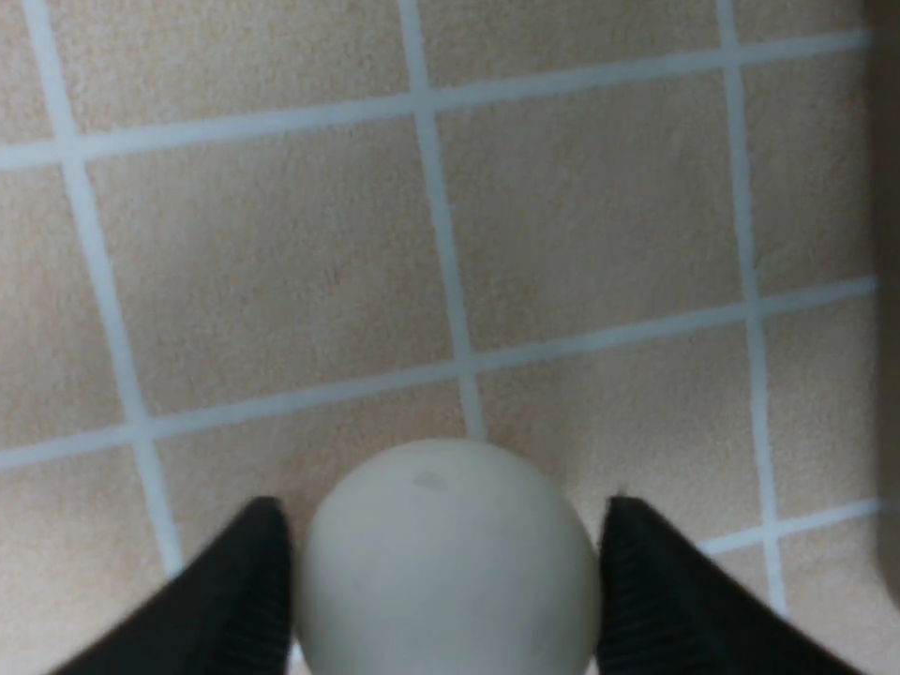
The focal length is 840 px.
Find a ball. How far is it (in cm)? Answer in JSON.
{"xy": [448, 582], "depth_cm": 9.7}
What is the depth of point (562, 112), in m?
0.125
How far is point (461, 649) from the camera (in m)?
0.094
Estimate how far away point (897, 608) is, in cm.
15.2
